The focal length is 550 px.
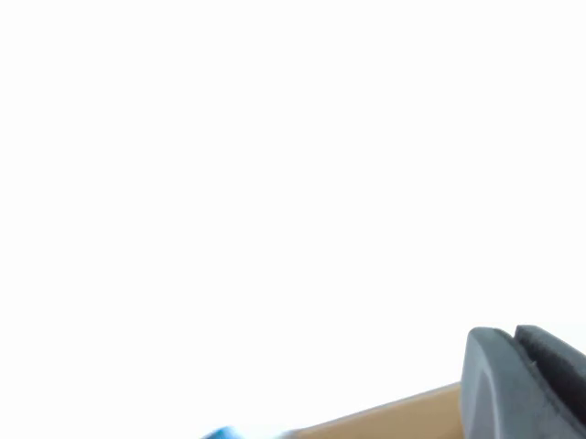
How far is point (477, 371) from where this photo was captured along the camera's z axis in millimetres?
101

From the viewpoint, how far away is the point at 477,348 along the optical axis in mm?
103

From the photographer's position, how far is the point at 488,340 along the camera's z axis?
0.337 ft

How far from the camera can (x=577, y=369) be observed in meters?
0.090

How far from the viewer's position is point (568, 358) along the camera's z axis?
0.095 meters

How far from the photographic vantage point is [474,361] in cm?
10.5
